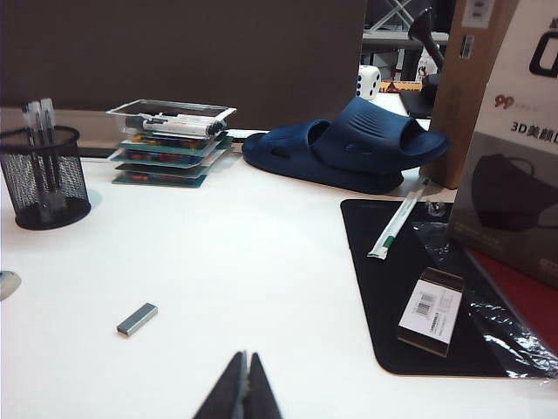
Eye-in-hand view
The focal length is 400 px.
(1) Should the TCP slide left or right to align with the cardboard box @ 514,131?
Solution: Hmm, right.
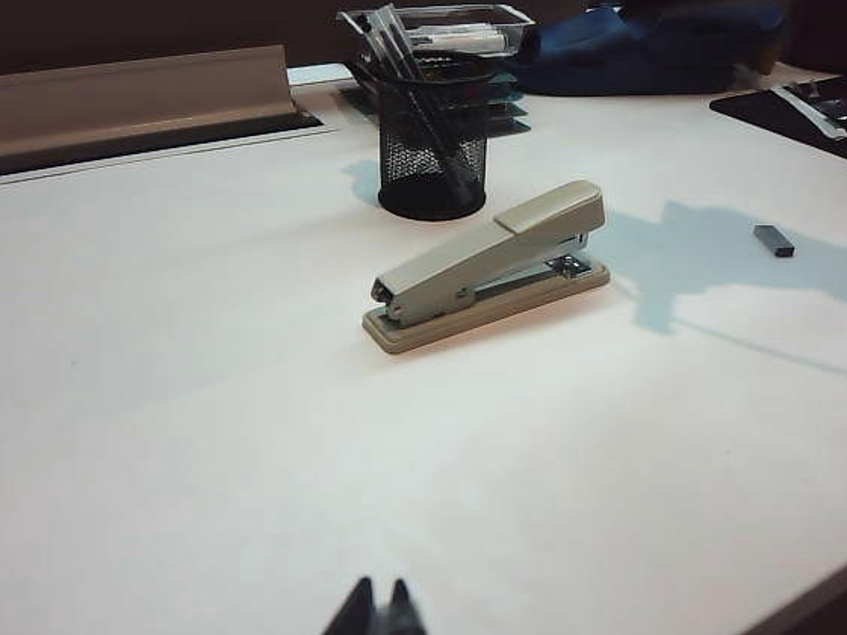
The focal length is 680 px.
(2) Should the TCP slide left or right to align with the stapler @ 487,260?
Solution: Hmm, right.
